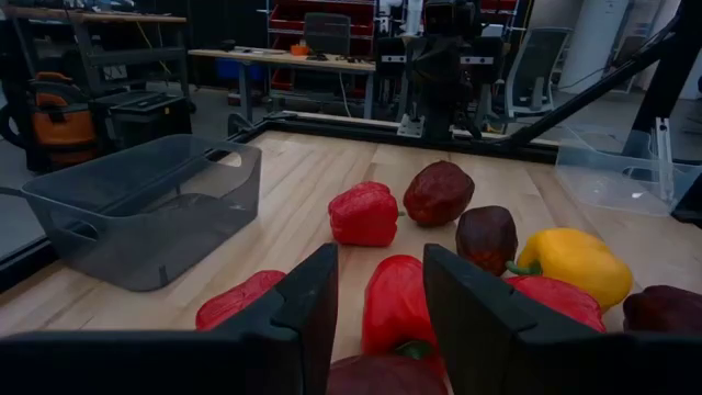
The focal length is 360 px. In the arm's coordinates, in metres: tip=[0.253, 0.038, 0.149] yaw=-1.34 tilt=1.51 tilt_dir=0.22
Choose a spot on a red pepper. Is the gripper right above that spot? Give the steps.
Red pepper: at (394, 302)
Going straight down, the gripper lands: below the picture
Gap right in the picture ≈ 0.023 m
Gap up in the picture ≈ 0.095 m
Picture right, in the arm's axes = (cos(yaw), sin(yaw)) = (cos(-1.34), sin(-1.34)) = (0.229, -0.973)
Picture up, in the arm's axes = (-sin(yaw), cos(yaw)) = (0.973, 0.229)
Move = gap right * picture right + gap up * picture up = 0.023 * (0.229, -0.973) + 0.095 * (0.973, 0.229) = (0.098, -0.001) m
New position = tip + move = (0.253, 0.038) + (0.098, -0.001) = (0.351, 0.037) m
Distance to move = sqrt(0.098^2 + (-0.001)^2) = 0.098 m
Lined up (within 0.02 m)? 0.098 >= 0.02, so no
